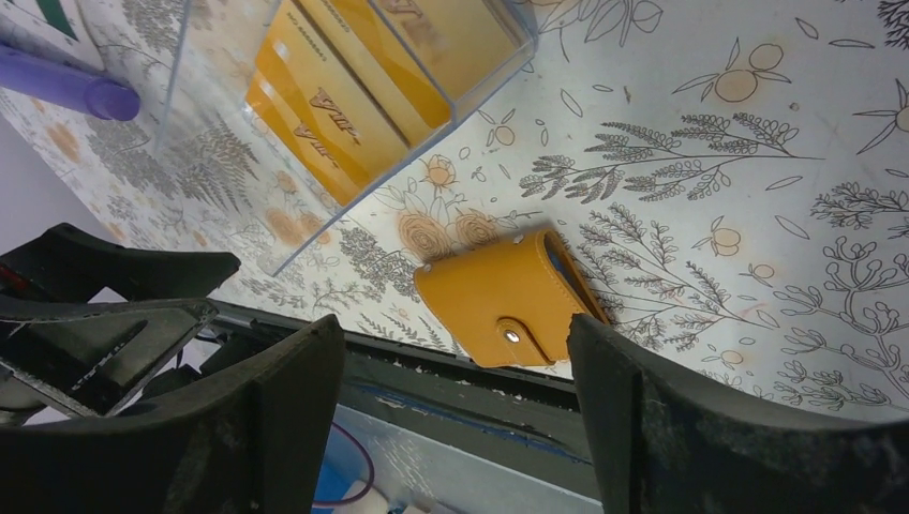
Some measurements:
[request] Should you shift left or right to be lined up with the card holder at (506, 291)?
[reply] Right.
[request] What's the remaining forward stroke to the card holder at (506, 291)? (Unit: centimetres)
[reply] 6.4 centimetres.
